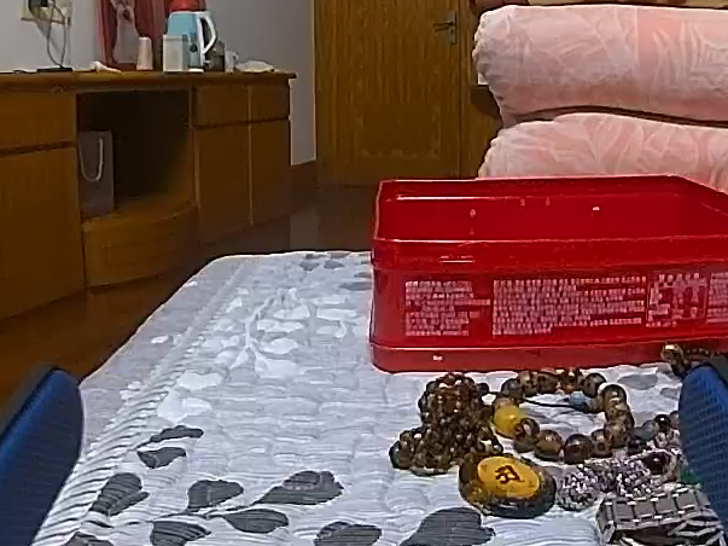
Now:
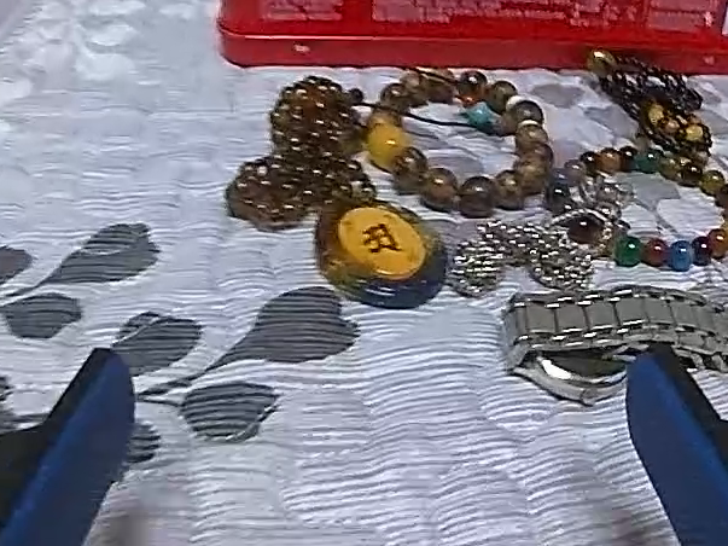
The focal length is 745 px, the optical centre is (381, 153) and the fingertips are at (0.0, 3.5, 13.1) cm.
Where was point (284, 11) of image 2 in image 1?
[423, 329]
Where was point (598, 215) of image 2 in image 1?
[667, 453]
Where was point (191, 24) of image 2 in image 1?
[343, 342]
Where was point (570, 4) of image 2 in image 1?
[645, 311]
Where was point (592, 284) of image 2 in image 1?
[661, 494]
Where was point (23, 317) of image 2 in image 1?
[243, 521]
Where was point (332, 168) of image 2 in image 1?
[469, 433]
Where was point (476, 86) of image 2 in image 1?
[574, 379]
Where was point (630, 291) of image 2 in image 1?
[686, 491]
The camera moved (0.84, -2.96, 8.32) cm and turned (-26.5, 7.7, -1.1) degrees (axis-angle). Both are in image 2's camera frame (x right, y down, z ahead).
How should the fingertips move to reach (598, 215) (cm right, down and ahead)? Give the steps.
Match in image 1: (667, 453)
Lens distortion: too large to triangulate
Estimated depth ~ 20.5 cm
Right of the camera ~ 6.2 cm
Down from the camera ~ 1.8 cm
Offset = (right, down, depth) - fingertips = (6.2, 1.8, 20.5) - (0.0, 3.5, 13.1) = (6.2, -1.7, 7.4) cm
Between the fingers? no
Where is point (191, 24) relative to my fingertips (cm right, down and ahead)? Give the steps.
Match in image 1: (343, 342)
Lens distortion: too large to triangulate
Estimated depth ~ 32.6 cm
Right of the camera ~ -8.6 cm
Down from the camera ~ -5.8 cm
Offset = (right, down, depth) - fingertips = (-8.6, -5.8, 32.6) - (0.0, 3.5, 13.1) = (-8.6, -9.3, 19.5) cm
Between the fingers? no
